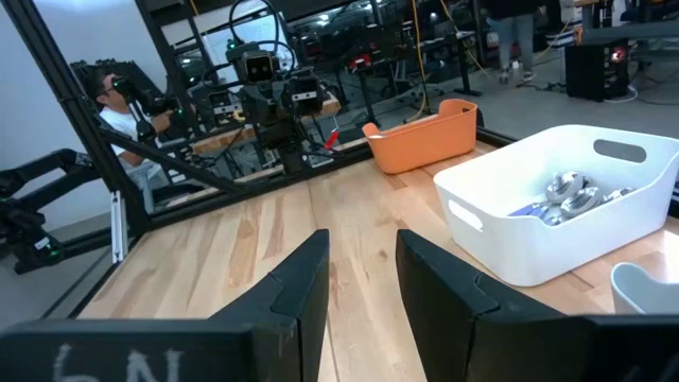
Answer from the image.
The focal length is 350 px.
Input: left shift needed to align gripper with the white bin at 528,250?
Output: No
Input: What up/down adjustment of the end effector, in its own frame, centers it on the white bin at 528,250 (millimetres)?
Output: 94 mm down
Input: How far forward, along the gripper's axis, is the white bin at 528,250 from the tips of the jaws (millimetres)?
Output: About 155 mm
